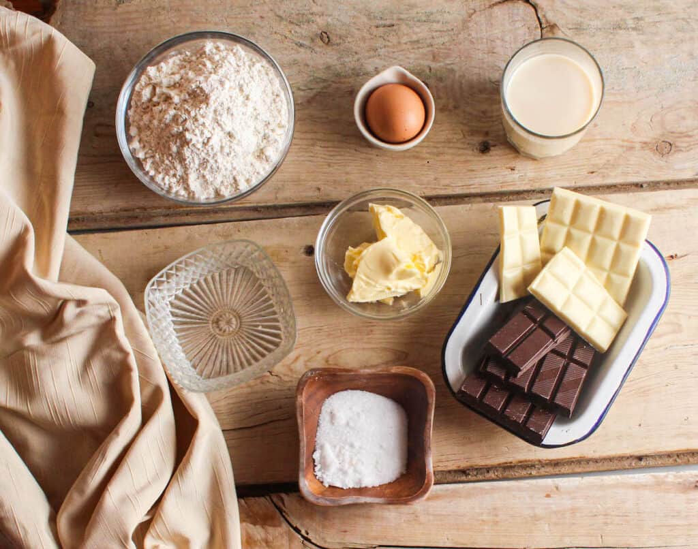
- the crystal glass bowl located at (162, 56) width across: 5.6 in.
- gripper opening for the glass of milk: 3.1 in.
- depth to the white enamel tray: 28.5 in.
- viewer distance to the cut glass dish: 31.0 in.
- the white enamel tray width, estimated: 6.2 in.
